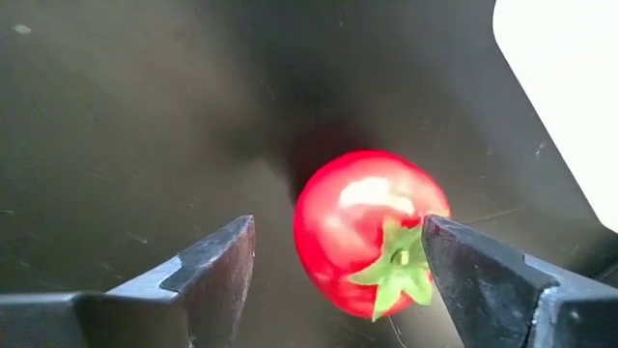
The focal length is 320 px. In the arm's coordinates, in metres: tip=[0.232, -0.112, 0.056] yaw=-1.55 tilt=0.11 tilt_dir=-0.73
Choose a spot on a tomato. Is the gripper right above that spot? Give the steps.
Tomato: at (371, 232)
Where the gripper would land: (339, 215)
Offset right in the picture ≈ 0.011 m
Offset up in the picture ≈ -0.005 m
Picture right, in the arm's axes = (cos(yaw), sin(yaw)) = (cos(-1.55), sin(-1.55)) = (0.021, -1.000)
Picture up, in the arm's axes = (-sin(yaw), cos(yaw)) = (1.000, 0.021)
Move = offset right · picture right + offset up · picture up = 0.011 · (0.021, -1.000) + (-0.005) · (1.000, 0.021) = (-0.005, -0.011) m
New position = tip + move = (0.232, -0.112) + (-0.005, -0.011) = (0.227, -0.123) m
Distance to move = √((-0.005)² + (-0.011)²) = 0.012 m
Lined up (within 0.02 m)? 0.012 < 0.02, so yes
